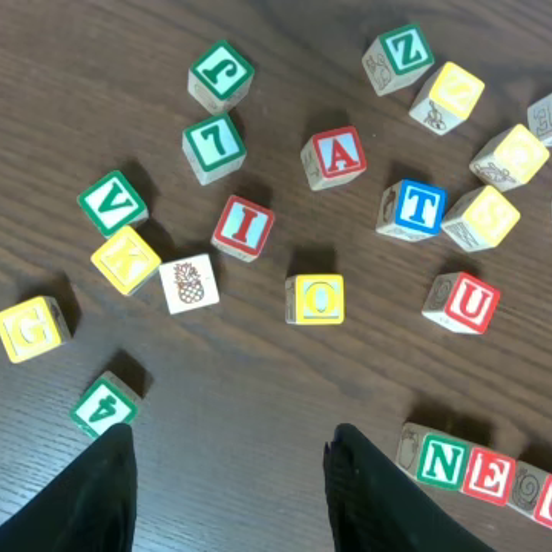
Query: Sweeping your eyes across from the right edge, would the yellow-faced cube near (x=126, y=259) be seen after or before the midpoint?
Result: after
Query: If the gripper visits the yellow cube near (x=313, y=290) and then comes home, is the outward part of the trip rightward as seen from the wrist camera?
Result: yes
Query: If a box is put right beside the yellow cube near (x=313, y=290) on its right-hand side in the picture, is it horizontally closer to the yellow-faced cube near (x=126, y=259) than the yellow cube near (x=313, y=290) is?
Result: no
